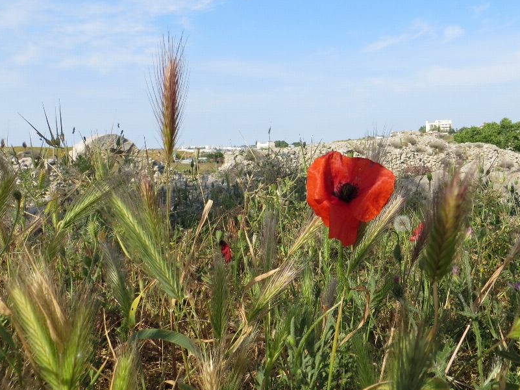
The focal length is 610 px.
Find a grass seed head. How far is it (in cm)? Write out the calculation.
Location: (445, 225)
Endpoints: (431, 280), (458, 173)
Size in the image = sqrt((458 - 431)^2 + (280 - 173)^2) = 110 px
Real size: about 7.1 cm
Depth = focal length * real size / size in the image = 610 * 7.1 / 110 = 39.4 cm
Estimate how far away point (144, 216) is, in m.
0.481
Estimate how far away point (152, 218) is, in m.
0.480
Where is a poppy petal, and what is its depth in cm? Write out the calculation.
Location: (320, 187)
Endpoints: (320, 156), (325, 225)
Size in the image = sqrt((325 - 320)^2 + (225 - 156)^2) = 69 px
Real size: about 5.7 cm
Depth = focal length * real size / size in the image = 610 * 5.7 / 69 = 50.4 cm
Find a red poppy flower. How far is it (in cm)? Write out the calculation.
Location: (347, 192)
Endpoints: (329, 237), (368, 158)
Size in the image = sqrt((368 - 329)^2 + (237 - 158)^2) = 88 px
Real size: about 7.3 cm
Depth = focal length * real size / size in the image = 610 * 7.3 / 88 = 50.6 cm
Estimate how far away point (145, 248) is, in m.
0.474
